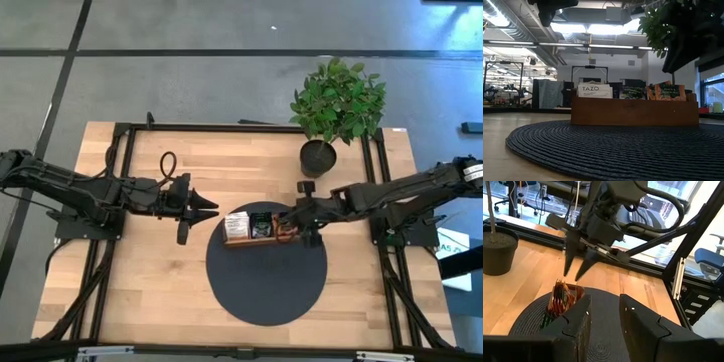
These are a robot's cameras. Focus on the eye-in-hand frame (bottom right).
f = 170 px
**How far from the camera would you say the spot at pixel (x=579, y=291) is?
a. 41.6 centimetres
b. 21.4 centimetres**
a. 41.6 centimetres

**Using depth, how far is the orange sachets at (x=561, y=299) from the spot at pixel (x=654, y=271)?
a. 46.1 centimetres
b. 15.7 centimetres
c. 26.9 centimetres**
a. 46.1 centimetres

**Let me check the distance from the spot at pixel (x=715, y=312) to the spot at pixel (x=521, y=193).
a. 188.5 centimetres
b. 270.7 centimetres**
b. 270.7 centimetres

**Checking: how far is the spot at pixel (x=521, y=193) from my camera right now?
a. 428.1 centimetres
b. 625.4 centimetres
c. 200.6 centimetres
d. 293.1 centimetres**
c. 200.6 centimetres

